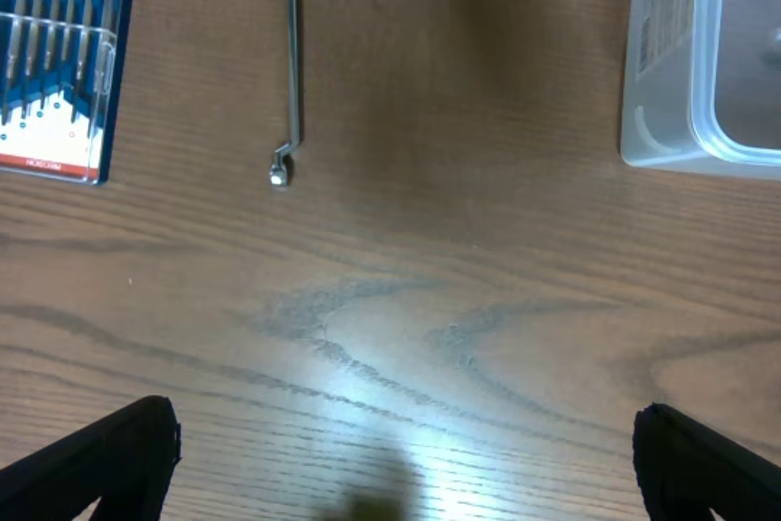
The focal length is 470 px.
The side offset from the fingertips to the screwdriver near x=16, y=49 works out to 22.4 centimetres to the left.
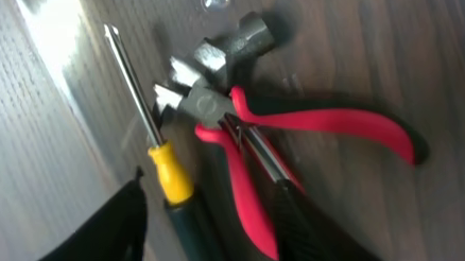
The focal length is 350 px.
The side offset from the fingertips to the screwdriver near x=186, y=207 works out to 0.9 centimetres to the left.
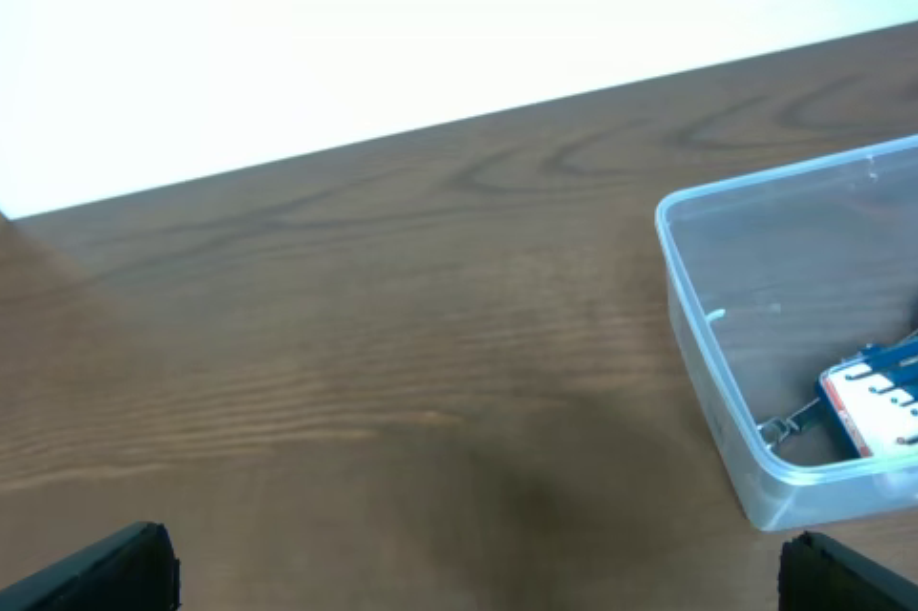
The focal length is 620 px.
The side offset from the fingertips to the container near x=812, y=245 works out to 22.9 centimetres to the right.
